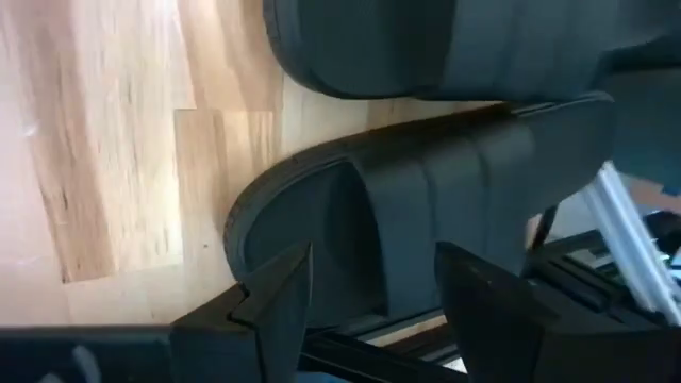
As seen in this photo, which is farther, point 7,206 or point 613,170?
point 613,170

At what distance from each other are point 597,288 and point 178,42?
303 mm

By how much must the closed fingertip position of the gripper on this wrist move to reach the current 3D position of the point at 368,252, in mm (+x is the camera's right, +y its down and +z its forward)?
(2, 8, 55)

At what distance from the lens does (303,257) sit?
0.092m

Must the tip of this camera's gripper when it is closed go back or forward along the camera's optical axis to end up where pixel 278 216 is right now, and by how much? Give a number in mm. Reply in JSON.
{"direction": "forward", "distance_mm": 32}

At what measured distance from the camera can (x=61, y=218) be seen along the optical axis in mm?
123

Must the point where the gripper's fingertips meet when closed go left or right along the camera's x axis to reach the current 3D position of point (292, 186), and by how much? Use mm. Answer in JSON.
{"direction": "left", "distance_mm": 31}

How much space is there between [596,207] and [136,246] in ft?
0.981

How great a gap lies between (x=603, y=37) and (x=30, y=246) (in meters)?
0.230

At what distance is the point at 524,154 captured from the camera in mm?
152

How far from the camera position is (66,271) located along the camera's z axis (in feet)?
0.428

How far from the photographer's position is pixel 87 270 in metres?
0.134

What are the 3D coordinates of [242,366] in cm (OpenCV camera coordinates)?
(-1.5, 2.6, 5.2)

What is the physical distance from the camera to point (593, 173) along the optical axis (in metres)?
0.245

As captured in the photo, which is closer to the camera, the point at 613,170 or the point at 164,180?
the point at 164,180

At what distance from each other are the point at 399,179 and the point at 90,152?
0.112m

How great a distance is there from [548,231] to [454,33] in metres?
0.248

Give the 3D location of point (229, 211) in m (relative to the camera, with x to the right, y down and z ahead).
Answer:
(-0.051, 0.007, 0.154)

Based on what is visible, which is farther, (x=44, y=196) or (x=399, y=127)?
(x=399, y=127)

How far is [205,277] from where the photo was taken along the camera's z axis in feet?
0.526

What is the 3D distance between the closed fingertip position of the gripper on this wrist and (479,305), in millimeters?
39

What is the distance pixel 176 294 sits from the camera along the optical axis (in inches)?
6.15

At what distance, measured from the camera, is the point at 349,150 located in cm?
14.7

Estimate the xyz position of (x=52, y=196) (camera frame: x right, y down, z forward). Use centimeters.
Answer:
(-10.2, 0.0, 12.0)

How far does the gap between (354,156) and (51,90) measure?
0.105 meters

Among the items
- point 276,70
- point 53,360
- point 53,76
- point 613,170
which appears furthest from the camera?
point 613,170

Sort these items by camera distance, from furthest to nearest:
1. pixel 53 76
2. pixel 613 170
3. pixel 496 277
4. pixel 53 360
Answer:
1. pixel 613 170
2. pixel 53 76
3. pixel 496 277
4. pixel 53 360
